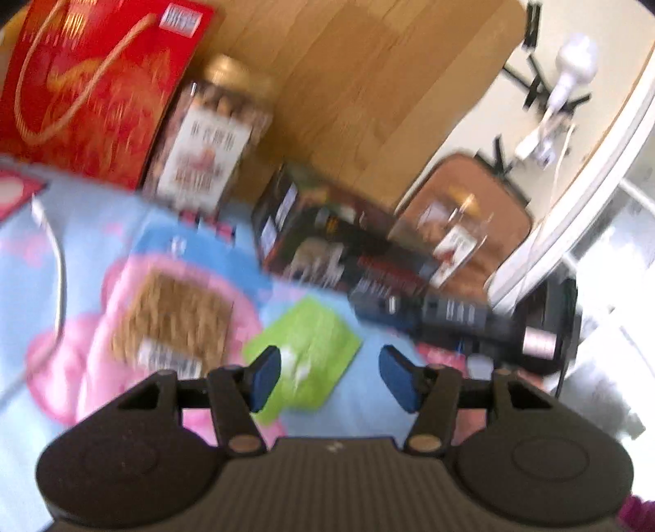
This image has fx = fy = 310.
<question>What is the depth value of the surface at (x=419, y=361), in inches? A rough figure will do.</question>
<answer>Depth: 12 in.</answer>
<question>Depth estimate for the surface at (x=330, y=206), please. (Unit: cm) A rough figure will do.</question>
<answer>Depth: 25 cm.</answer>
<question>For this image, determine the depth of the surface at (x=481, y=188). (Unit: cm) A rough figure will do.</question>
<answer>Approximately 49 cm.</answer>
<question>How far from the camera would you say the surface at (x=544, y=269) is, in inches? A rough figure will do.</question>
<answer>The camera is 25 in from the surface at (x=544, y=269).</answer>
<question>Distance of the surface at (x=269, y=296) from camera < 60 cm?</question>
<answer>yep</answer>
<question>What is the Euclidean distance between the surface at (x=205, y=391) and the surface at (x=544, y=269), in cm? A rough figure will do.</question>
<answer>Approximately 78 cm.</answer>
